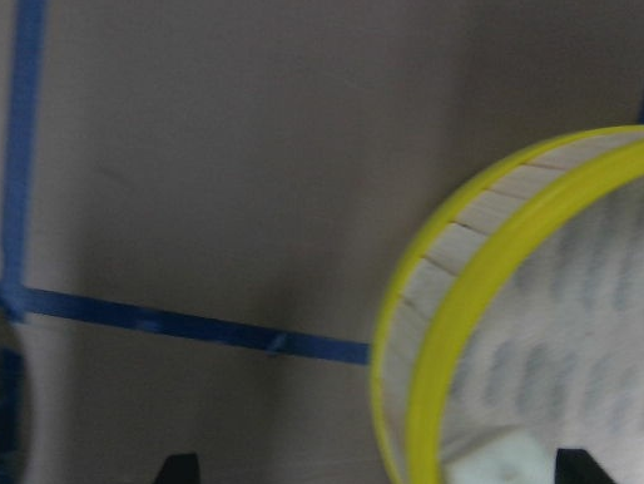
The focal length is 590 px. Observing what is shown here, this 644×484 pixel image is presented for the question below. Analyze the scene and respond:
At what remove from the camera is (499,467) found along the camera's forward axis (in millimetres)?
230

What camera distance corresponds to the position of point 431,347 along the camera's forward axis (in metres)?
0.202

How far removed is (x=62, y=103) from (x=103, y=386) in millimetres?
116

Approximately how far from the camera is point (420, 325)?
0.219m

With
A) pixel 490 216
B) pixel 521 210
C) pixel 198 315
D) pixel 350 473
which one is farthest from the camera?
pixel 350 473

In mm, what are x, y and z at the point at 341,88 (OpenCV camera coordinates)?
(8, -59, 228)

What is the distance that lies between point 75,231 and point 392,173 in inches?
5.00

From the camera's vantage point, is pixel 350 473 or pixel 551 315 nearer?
pixel 551 315

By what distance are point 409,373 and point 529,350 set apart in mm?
62

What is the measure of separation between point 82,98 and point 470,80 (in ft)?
0.485

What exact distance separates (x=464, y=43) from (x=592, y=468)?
6.38 inches

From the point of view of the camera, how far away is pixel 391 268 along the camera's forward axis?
9.83 inches

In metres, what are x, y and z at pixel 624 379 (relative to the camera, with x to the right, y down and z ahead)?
(0.127, 0.058, 0.242)

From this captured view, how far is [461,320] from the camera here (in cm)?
19.7

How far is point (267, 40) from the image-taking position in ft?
0.722

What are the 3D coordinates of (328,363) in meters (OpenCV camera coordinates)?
(0.003, 0.053, 0.258)

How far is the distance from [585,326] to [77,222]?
8.19 inches

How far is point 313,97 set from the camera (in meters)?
0.227

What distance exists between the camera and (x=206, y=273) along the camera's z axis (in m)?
0.241

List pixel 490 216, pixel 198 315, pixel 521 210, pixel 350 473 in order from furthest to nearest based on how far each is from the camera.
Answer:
pixel 350 473
pixel 198 315
pixel 490 216
pixel 521 210

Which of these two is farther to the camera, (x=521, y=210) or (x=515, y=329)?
(x=515, y=329)

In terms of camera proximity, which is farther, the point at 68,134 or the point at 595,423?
the point at 595,423

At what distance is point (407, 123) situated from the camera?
0.234 meters
